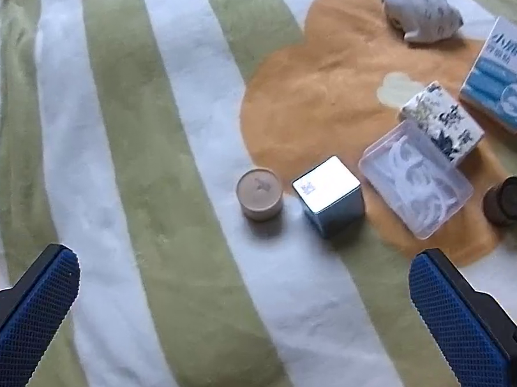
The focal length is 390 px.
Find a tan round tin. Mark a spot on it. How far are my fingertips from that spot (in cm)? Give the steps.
Where the fingertips would meet: at (245, 243), depth ≈ 13.1 cm
Tan round tin: at (260, 193), depth ≈ 28.5 cm
Forward = object depth − fingertip depth = 28.5 − 13.1 = 15.4 cm
Right of the fingertips ≈ 1.0 cm
Down from the fingertips ≈ 0.3 cm
Straight-line distance = √(forward² + right² + down²) = √(15.4² + 1.0² + 0.3²) = 15.4 cm
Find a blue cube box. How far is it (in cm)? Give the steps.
Location: (329, 204)
Edge pixels: (304, 212), (359, 181)
Size in pixels = √((359 − 304)² + (212 − 181)²) = 63 px
Physical size ≈ 4.3 cm
Distance from the camera = focal length × physical size / size in pixels = 390 × 4.3 / 63 = 26.6 cm
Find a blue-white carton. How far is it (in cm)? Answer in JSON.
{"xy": [509, 85], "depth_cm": 28.4}
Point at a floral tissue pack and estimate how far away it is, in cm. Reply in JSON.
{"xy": [442, 123], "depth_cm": 28.1}
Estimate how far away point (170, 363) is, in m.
0.239
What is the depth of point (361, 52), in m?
0.367
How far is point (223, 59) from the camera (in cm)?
38.0
